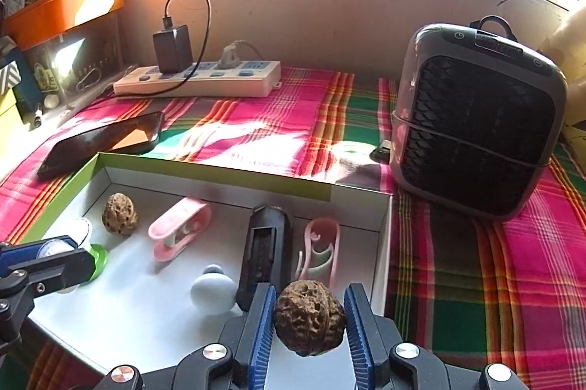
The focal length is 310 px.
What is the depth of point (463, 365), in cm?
14.1
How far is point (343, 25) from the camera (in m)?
0.405
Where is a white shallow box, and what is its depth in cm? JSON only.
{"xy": [119, 320], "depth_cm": 15.5}
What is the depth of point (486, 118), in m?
0.161
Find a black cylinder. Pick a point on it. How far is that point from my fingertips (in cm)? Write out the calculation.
Where the fingertips would meet: at (308, 300), depth ≈ 12.9 cm
Black cylinder: at (265, 250), depth ≈ 16.9 cm
Ahead = object depth − fingertip depth = 16.9 − 12.9 = 4.0 cm
Right of the fingertips ≈ -2.3 cm
Down from the fingertips ≈ -1.7 cm
Distance = √(ahead² + right² + down²) = √(4.0² + (-2.3)² + (-1.7)²) = 4.9 cm
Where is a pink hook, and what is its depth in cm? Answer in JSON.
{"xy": [322, 247], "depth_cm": 17.7}
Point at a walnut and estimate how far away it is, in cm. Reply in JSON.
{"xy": [120, 214], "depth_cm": 18.4}
